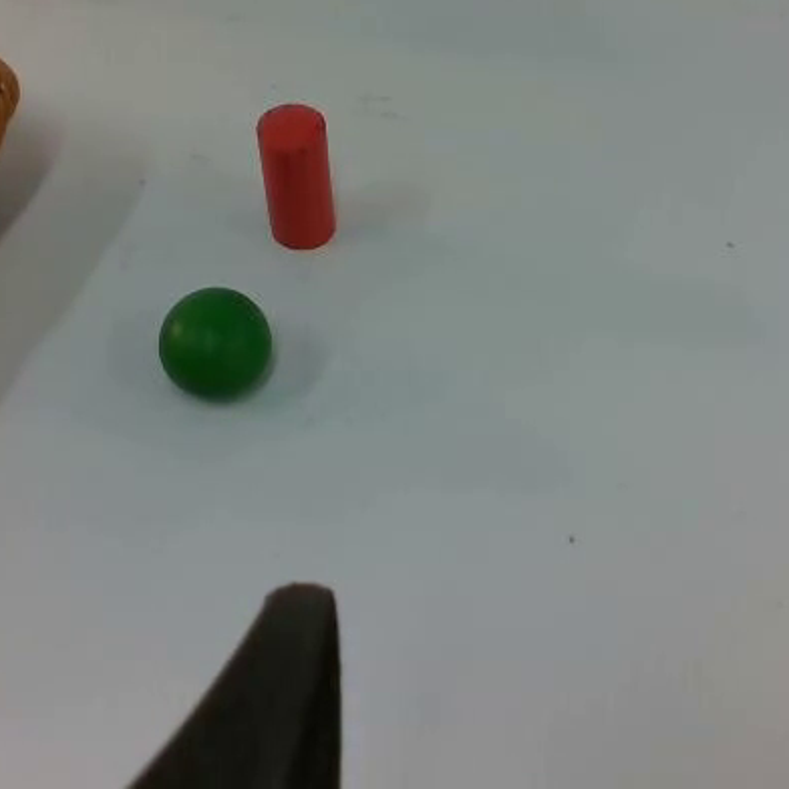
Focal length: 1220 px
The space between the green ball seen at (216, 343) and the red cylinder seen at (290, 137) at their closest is 6 cm.
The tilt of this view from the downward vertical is 38°.
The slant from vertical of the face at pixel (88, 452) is 90°.
